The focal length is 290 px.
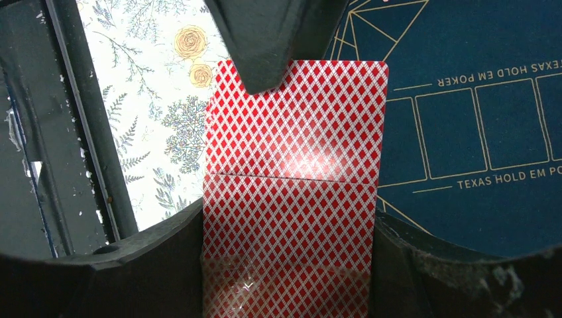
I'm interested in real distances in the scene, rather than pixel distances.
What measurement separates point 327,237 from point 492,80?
0.306 metres

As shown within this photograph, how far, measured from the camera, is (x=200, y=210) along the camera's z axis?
0.369 feet

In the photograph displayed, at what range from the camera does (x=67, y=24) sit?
0.328 m

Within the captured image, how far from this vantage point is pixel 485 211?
0.958 feet

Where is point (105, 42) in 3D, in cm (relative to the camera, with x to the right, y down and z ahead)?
(-20.4, -13.7, 32.4)

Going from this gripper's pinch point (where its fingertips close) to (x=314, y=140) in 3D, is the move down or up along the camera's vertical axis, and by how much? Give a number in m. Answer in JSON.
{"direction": "up", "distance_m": 0.026}

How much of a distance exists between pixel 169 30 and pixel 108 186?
189 millimetres

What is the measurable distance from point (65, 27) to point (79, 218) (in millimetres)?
221

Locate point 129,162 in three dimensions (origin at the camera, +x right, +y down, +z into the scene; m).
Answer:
(-0.171, 0.000, 0.316)

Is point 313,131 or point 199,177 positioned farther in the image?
point 199,177

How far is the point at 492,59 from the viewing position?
0.983ft

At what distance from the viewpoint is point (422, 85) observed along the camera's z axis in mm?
302

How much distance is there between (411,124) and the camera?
0.984 ft

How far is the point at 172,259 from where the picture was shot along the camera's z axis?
8.3cm

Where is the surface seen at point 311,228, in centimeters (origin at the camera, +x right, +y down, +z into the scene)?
(1.0, 2.4, 10.2)

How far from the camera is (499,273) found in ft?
0.144

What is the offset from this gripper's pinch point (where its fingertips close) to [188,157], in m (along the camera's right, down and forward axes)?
(-0.103, -0.024, 0.164)

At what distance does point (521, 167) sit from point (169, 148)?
0.373 m

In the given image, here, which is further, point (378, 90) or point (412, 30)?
point (412, 30)

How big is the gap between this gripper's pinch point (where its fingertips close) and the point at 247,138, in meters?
0.052

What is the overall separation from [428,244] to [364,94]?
53mm

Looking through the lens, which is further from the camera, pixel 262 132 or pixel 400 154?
pixel 400 154

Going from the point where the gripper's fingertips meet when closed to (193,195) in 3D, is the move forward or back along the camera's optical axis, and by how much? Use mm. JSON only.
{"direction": "forward", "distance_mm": 161}

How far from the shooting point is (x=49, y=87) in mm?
323

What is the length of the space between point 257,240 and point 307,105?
0.052 meters
